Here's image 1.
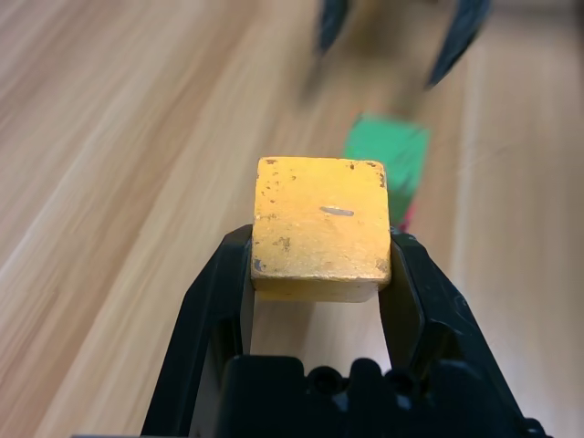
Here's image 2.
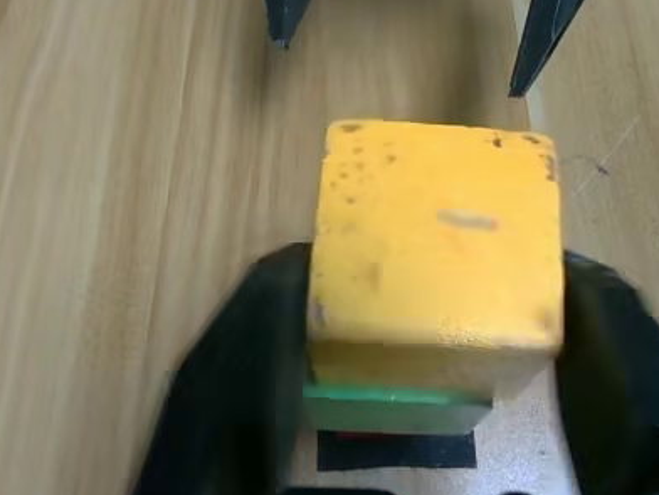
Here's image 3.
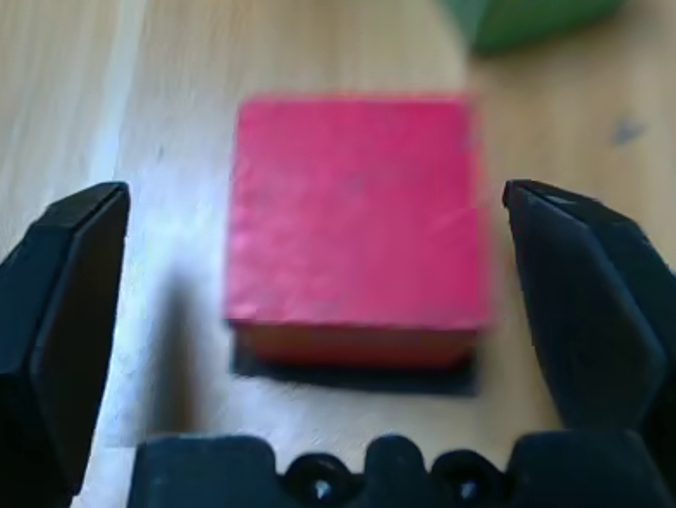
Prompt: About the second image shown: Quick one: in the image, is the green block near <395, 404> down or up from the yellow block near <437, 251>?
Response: Down

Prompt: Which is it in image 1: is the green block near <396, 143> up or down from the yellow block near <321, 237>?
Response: Up

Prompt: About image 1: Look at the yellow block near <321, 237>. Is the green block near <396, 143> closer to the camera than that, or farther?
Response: Farther

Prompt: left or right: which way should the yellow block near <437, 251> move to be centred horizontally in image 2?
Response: Left

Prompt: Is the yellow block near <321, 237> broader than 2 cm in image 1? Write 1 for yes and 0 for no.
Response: 1

